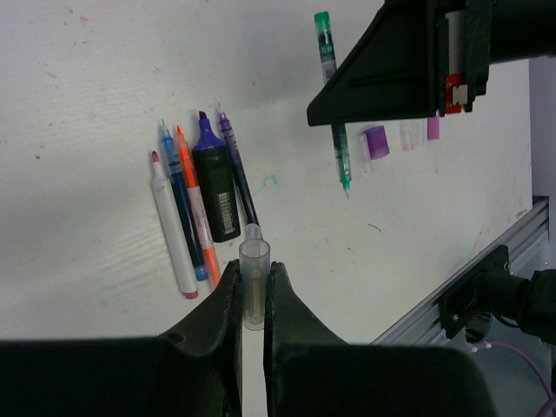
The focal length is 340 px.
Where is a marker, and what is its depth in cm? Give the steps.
Location: (161, 186)
Edge pixels: (152, 152), (191, 298)
Span in the image = √((191 - 152)² + (298 - 152)²) = 151 px
Physical span ≈ 11.3 cm
Depth = focal length · physical span / span in the image = 340 · 11.3 / 151 = 25.4 cm
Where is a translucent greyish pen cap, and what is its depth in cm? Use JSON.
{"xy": [254, 249], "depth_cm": 11.5}
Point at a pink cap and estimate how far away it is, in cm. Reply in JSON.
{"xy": [433, 136], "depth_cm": 42.2}
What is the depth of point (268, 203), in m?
0.297
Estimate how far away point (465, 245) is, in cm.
51.0
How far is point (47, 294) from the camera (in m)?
0.209
